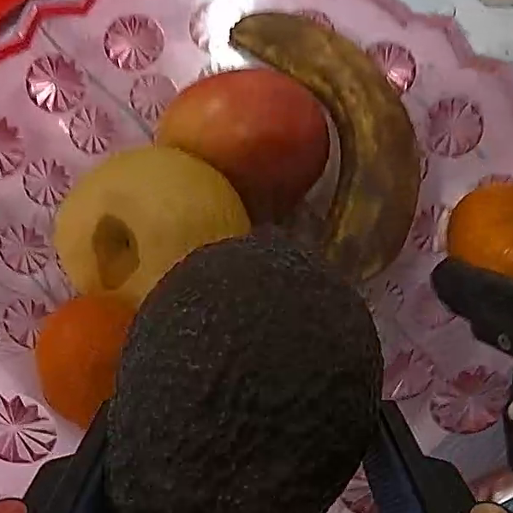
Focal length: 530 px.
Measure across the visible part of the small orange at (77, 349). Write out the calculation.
True span ≈ 4.0 cm
Endpoints: (59, 415), (94, 294)
Apparent span = √((94 - 59)² + (415 - 294)²) = 126 px
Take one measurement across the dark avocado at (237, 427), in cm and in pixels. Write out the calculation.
True span ≈ 4.9 cm
Endpoints: (114, 384), (357, 469)
Apparent span = √((357 - 114)² + (469 - 384)²) = 257 px
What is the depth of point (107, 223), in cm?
17.1
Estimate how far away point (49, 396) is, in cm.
15.4
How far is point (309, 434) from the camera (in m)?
0.09
